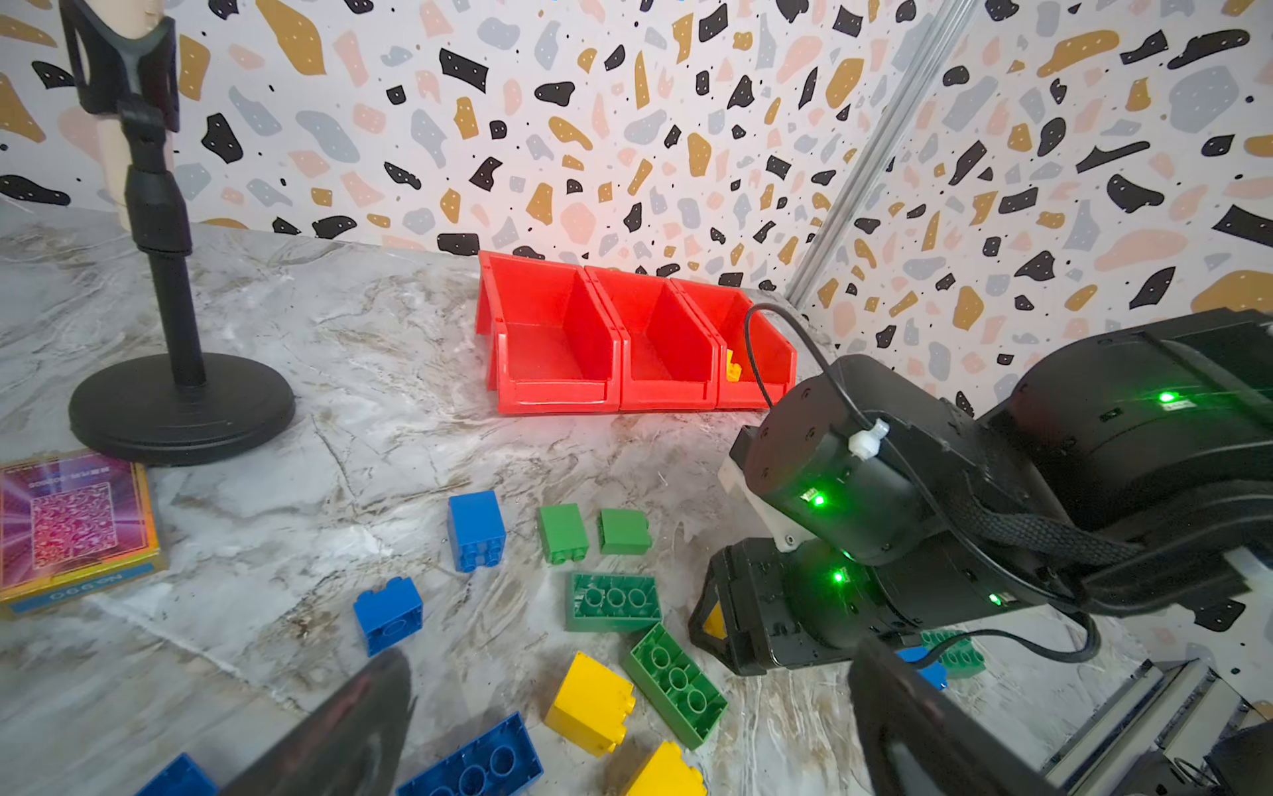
To get to the spot where the black stand at (x=187, y=407) is, the long blue lego at (x=475, y=509) should go, by the camera's axes, 19 cm left, 7 cm up and 2 cm back.
In the frame, the yellow lego at (x=594, y=703) relative to the black stand at (x=187, y=407) is on the right.
Looking at the image, the long blue lego at (x=475, y=509) is positioned relative to the yellow lego at (x=594, y=703) in this vertical direction: up.
